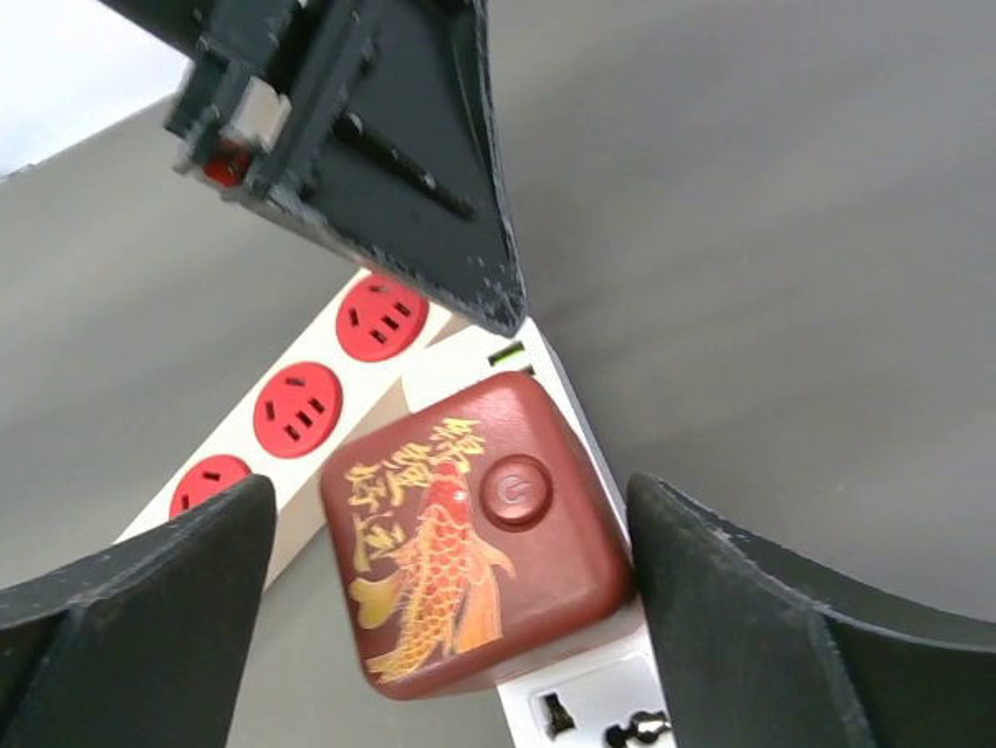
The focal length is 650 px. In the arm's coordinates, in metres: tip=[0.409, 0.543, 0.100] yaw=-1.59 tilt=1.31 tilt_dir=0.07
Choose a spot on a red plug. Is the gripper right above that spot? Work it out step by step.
Red plug: pixel (470, 571)
Where the gripper would land: (450, 490)
Gap right in the image ≈ 0.009 m
Gap up in the image ≈ -0.022 m
Image right, in the arm's axes = (cos(yaw), sin(yaw)) = (cos(-1.59), sin(-1.59)) = (-0.019, -1.000)
Image up, in the arm's axes = (-sin(yaw), cos(yaw)) = (1.000, -0.019)
Move = gap right * image right + gap up * image up = 0.009 * (-0.019, -1.000) + (-0.022) * (1.000, -0.019) = (-0.022, -0.009) m
New position = tip + move = (0.409, 0.543) + (-0.022, -0.009) = (0.387, 0.534) m
Length of the move = sqrt((-0.022)^2 + (-0.009)^2) = 0.024 m
Lined up (within 0.02 m)? 0.024 >= 0.02, so no
